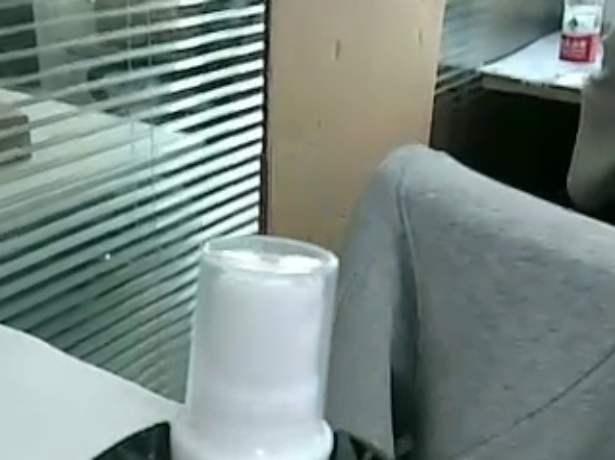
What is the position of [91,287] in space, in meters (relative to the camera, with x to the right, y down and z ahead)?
(-0.256, 0.068, 1.021)

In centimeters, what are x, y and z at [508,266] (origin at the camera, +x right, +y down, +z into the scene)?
(10.2, 1.9, 44.4)

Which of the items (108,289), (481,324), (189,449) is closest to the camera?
(189,449)

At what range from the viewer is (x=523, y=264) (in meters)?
0.44

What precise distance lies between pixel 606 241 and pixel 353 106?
0.86m

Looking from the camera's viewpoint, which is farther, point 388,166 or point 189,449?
point 388,166

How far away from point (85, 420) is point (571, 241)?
33.0cm

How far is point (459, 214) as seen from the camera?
0.46m

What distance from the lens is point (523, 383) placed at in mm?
463

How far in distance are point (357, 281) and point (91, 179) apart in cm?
54.0

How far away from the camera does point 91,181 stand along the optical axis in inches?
38.72

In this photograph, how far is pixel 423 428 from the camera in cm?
53.2

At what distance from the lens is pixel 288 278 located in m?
0.12

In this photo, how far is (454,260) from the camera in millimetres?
469

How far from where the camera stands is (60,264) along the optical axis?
97.0 cm

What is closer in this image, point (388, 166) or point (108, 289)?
point (388, 166)

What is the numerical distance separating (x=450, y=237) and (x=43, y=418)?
0.29 metres

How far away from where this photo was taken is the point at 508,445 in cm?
48.4

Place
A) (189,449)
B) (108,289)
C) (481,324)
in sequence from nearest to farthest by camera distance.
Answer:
1. (189,449)
2. (481,324)
3. (108,289)

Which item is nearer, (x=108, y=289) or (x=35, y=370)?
(x=35, y=370)

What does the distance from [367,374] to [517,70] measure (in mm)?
1428

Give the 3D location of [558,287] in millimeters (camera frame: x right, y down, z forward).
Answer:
(122, 29, 428)
